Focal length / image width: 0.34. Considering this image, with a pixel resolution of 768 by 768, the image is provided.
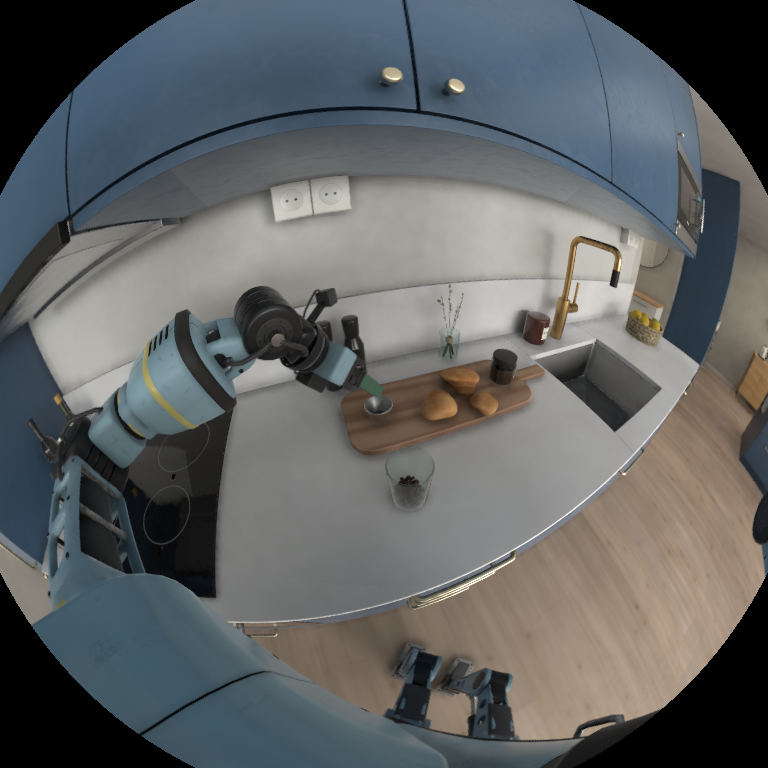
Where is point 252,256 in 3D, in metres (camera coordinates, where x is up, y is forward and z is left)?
(0.304, 0.507, 0.313)

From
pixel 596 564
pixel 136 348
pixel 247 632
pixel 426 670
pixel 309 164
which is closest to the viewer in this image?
pixel 309 164

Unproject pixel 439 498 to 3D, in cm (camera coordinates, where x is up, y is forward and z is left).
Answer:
(-19.9, 41.1, -9.6)

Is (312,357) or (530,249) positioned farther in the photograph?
(530,249)

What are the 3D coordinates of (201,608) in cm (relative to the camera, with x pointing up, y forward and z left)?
(-7.4, 4.6, 6.0)

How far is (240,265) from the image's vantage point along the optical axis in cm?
50.9

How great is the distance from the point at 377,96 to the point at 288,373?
67.6cm

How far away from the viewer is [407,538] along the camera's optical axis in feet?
1.18

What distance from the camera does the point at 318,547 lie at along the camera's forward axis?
349mm

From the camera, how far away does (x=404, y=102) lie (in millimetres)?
150

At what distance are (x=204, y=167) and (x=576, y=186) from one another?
0.64 metres

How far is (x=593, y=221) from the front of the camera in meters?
0.68

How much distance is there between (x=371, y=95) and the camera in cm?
13.9

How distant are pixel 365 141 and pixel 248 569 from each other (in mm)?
646

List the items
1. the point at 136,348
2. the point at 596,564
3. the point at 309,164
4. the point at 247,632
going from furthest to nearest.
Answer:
the point at 596,564
the point at 247,632
the point at 136,348
the point at 309,164

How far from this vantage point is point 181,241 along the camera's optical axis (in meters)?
0.41

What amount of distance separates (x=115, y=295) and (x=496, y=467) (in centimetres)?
103.1

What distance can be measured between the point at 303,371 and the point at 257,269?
0.38 m

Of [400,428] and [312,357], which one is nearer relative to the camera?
[312,357]

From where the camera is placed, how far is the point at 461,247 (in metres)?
0.65

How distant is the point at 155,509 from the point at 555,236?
1.44m

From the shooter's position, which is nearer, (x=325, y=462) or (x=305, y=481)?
(x=305, y=481)

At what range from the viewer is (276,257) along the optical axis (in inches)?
20.83
